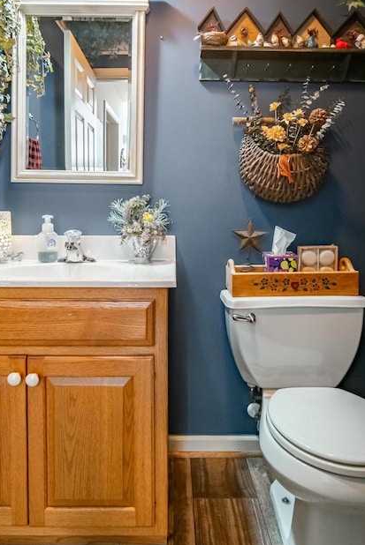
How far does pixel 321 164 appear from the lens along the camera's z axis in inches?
59.1

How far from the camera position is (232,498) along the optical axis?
1495 mm

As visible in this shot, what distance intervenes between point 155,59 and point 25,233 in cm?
93

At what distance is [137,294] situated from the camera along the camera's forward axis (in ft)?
3.64

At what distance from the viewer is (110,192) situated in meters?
1.58

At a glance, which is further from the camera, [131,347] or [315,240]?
[315,240]

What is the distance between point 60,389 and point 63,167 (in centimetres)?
90

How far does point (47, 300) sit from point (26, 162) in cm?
75

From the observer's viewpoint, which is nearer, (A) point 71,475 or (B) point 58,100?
(A) point 71,475

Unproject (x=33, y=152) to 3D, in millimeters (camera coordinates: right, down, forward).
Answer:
(-642, -524, 1546)

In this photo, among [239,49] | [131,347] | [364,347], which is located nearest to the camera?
[131,347]

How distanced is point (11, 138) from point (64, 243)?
51 centimetres

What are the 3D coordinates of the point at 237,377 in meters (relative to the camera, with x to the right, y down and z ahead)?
(0.24, 0.45, 1.69)

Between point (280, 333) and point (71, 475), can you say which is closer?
point (71, 475)

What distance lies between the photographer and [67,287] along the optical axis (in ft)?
3.62

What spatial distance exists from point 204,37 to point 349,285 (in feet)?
3.69

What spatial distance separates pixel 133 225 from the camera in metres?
1.47

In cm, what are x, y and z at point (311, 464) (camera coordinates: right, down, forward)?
(33, 49, 103)

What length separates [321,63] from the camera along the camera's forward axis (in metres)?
1.48

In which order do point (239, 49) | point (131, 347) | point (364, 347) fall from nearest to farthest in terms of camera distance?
point (131, 347) < point (239, 49) < point (364, 347)

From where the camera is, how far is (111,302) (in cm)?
111

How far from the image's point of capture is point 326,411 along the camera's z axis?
1.20 m

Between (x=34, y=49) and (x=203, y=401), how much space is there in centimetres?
167
